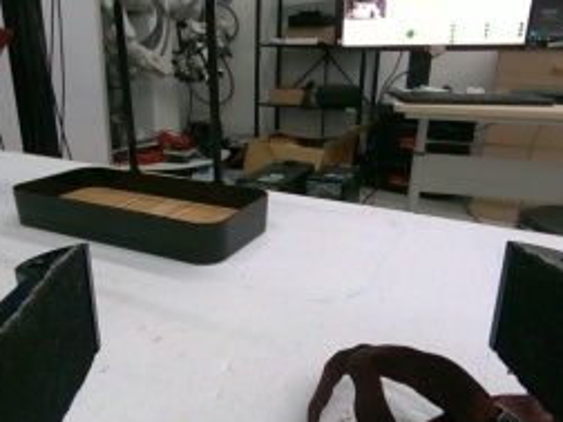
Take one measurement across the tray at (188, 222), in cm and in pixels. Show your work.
Actual span ~ 20.2 cm
Edges: (13, 194), (263, 231)
Apparent span = sqrt((263 - 13)**2 + (231 - 194)**2) = 253 px
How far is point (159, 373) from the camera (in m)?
0.218
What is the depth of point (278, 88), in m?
3.170
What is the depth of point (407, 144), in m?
2.770
